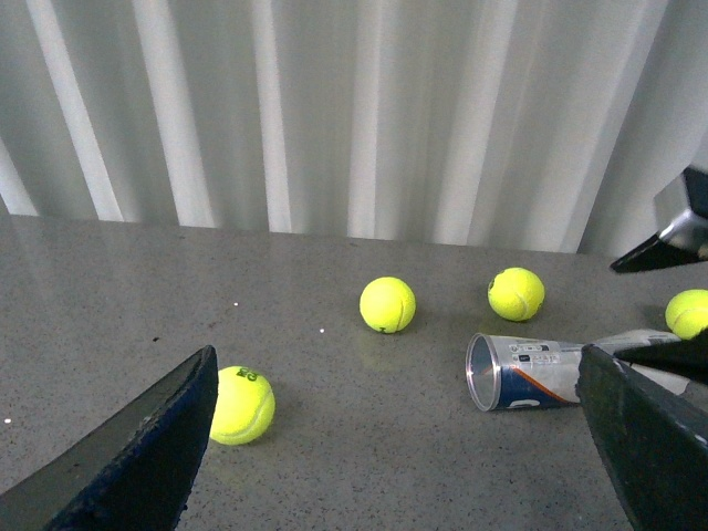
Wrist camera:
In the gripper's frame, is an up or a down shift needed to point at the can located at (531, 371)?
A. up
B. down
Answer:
B
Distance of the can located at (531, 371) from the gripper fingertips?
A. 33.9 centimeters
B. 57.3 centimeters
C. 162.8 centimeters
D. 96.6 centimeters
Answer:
A
